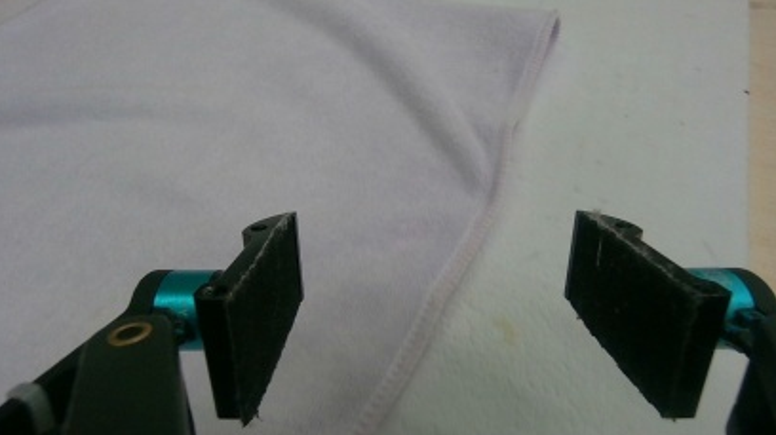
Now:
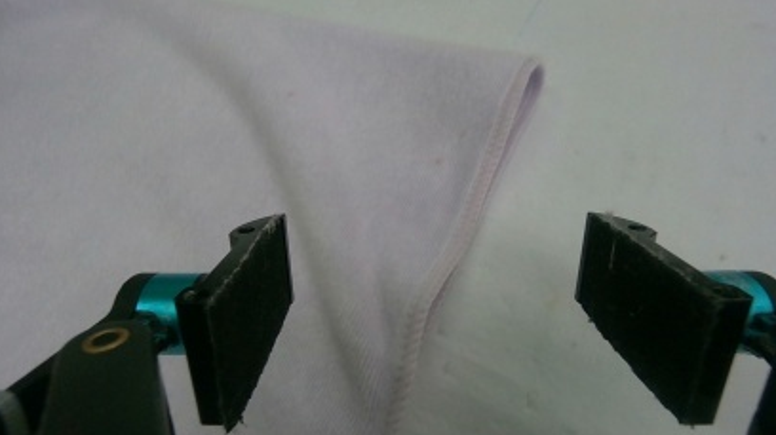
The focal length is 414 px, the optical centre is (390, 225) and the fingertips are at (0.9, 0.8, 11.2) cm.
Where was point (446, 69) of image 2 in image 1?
[494, 19]
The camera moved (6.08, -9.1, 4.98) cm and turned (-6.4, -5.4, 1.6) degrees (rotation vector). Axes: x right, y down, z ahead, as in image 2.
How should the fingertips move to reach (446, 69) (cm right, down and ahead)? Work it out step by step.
Match in image 1: (494, 19)
Lens distortion: small
Without the rotation = (494, 19) rotated by (6.4, 5.4, -1.6) degrees = (538, -53)
Shift in y = -53 - 69 = -122 px
Pixels from centre = -53 - 225 = -278 px
Depth = (focal length · move down - pixels from centre · move ahead) / shift = (414 · (-9.1) - (-278) · 4.98) / (-122) = (-3767.4 - (-1384.44)) / (-122) = -2382.96 / (-122) = 19.5 cm
Right of the camera = (x - centre x) · depth / focal length = (446 - 390) · 19.5 / 414 = 2.6 cm
Down from the camera = (y - centre y) · depth / focal length = (69 - 225) · 19.5 / 414 = -7.3 cm
Offset = (right, down, depth) - fingertips = (2.6, -7.3, 19.5) - (0.9, 0.8, 11.2) = (1.7, -8.1, 8.3) cm
Would closing now pinch that exact spot? no
